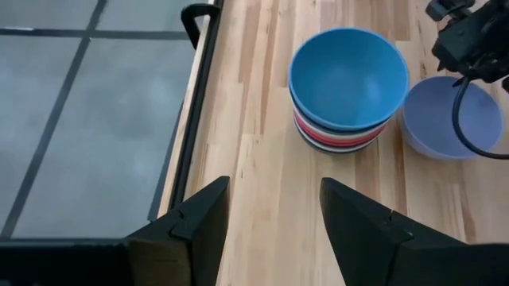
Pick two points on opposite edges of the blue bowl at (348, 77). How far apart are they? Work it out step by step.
Real size ≈ 15.0 cm
Opposite edges: (289, 79), (409, 79)
Size in pixels = 409 - 289 = 120 px
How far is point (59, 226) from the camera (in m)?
1.445
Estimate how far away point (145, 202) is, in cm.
143.1
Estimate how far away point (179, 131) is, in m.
0.549
